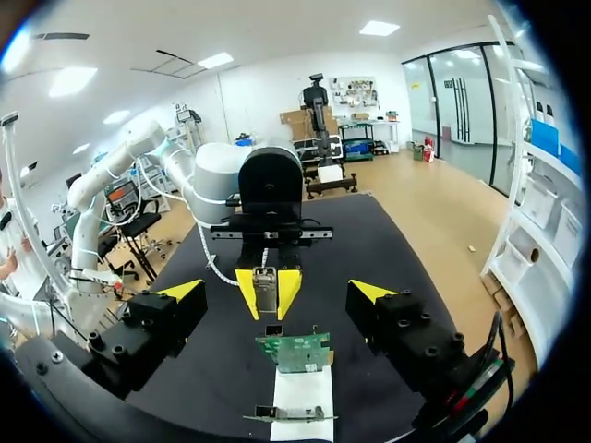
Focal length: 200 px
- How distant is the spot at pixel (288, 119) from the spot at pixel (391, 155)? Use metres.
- Approximately 2.21 m
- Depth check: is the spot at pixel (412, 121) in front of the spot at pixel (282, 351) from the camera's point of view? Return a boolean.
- False
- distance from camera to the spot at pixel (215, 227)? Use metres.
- Approximately 0.21 m
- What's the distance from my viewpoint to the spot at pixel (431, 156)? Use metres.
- Approximately 2.79 m
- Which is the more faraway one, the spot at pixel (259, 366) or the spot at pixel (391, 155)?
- The spot at pixel (391, 155)
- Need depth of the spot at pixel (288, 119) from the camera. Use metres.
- Approximately 3.14 m
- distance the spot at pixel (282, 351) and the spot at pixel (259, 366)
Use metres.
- Approximately 0.13 m
